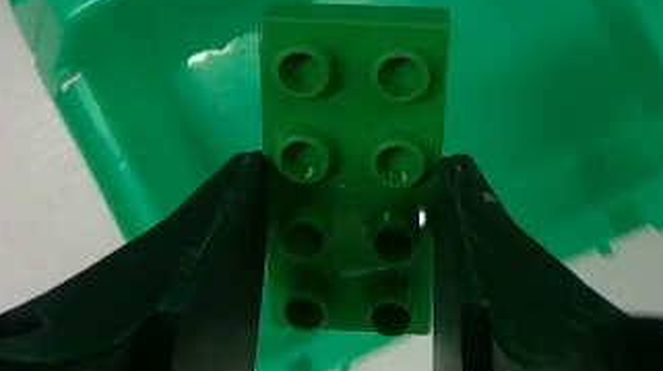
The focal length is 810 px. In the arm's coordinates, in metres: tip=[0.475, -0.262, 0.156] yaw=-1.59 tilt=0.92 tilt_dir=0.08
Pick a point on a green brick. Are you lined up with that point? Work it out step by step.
Green brick: at (352, 77)
Going straight down, the gripper lands at: (339, 176)
Error right in the image ≈ 0.006 m
Error up in the image ≈ 0.017 m
Image right, in the arm's axes = (cos(yaw), sin(yaw)) = (cos(-1.59), sin(-1.59)) = (-0.019, -1.000)
Image up, in the arm's axes = (-sin(yaw), cos(yaw)) = (1.000, -0.019)
Move = error right × image right + error up × image up = 0.006 × (-0.019, -1.000) + 0.017 × (1.000, -0.019) = (0.017, -0.006) m
New position = tip + move = (0.475, -0.262) + (0.017, -0.006) = (0.492, -0.268) m
Distance to move = √(0.017² + (-0.006)²) = 0.018 m
Lined up (within 0.02 m)? 0.018 < 0.02, so yes
